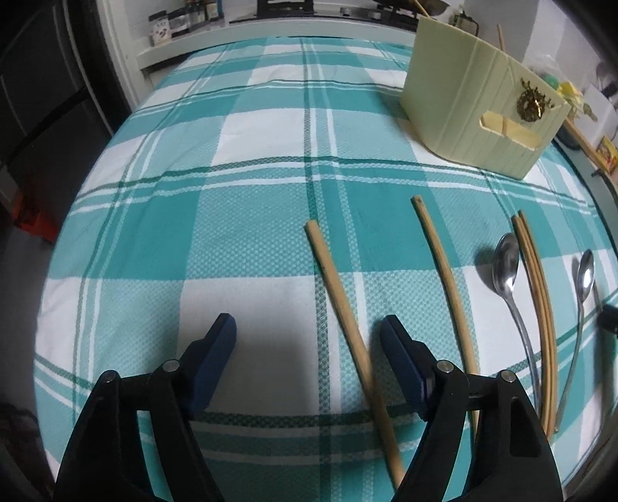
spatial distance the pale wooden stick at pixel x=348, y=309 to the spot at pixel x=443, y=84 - 0.194 m
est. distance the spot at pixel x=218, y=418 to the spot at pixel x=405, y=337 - 0.098 m
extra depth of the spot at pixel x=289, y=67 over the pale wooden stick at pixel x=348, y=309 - 0.159 m
